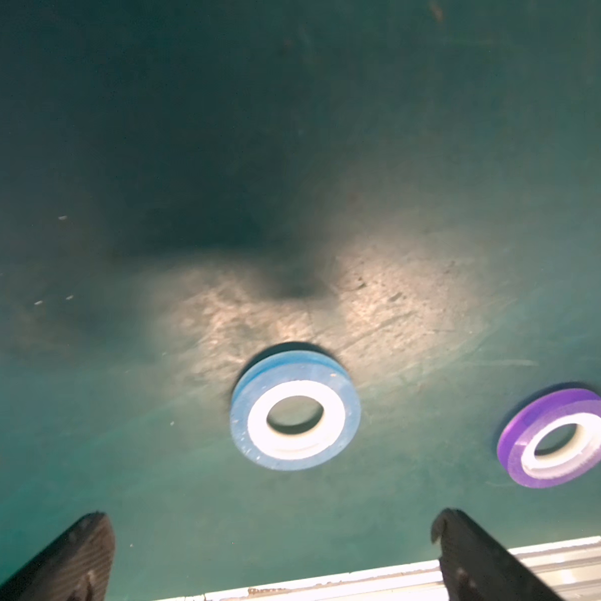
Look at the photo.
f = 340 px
end effector lateral offset to the blue tape roll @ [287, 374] (cm) ... right by 0.4
Cam-frame end effector up/down to face the blue tape roll ... up
forward fingertip travel left to the blue tape roll (cm) ... 4.5
